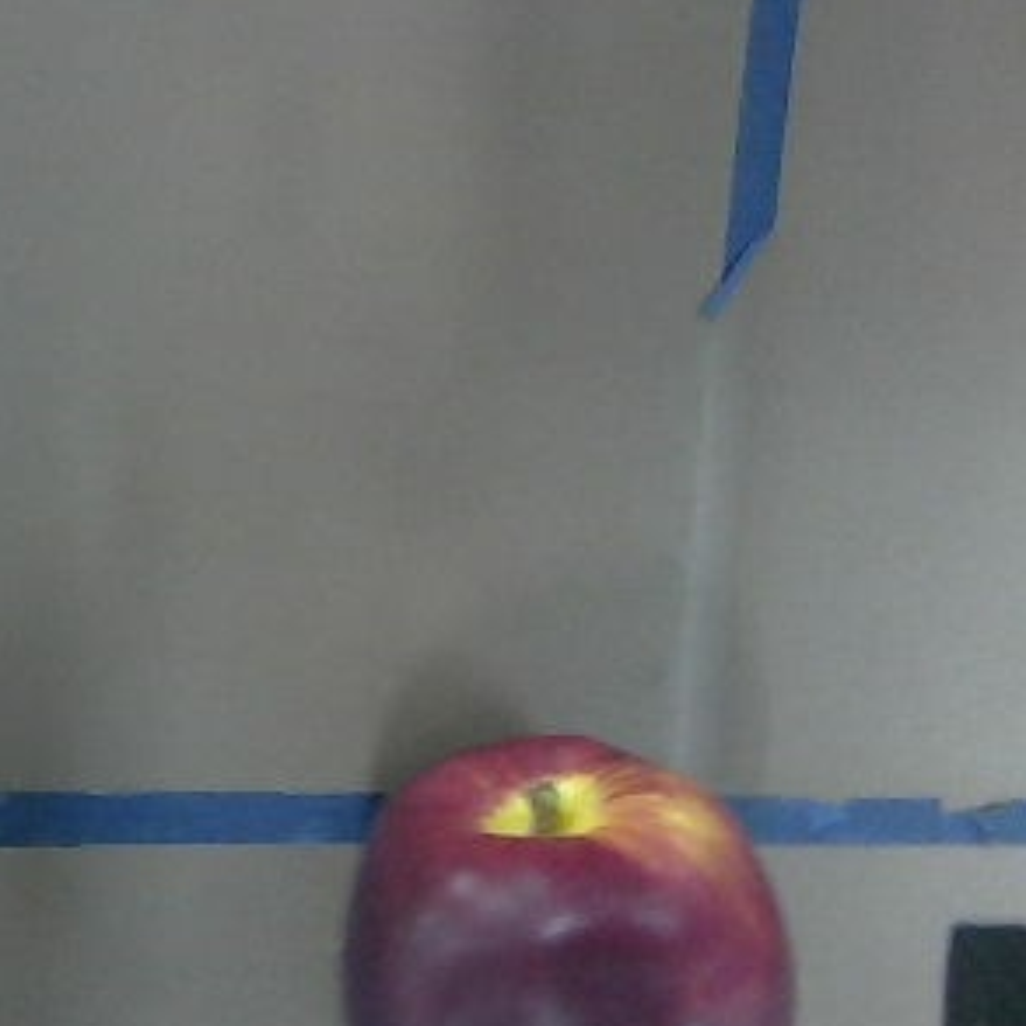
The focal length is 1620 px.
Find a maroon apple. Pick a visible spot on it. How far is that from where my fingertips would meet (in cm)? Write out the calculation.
Where the fingertips would meet: at (439, 967), depth ~ 16.0 cm
Maroon apple: at (565, 947), depth ~ 25.3 cm
Forward = object depth - fingertip depth = 25.3 - 16.0 = 9.3 cm
Right of the fingertips ~ 2.7 cm
Down from the fingertips ~ 3.0 cm
Total distance = sqrt(forward**2 + right**2 + down**2) = sqrt(9.3**2 + 2.7**2 + 3.0**2) = 10.1 cm
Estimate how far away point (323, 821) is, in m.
0.30
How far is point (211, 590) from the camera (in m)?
0.30
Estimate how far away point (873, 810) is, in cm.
32.8
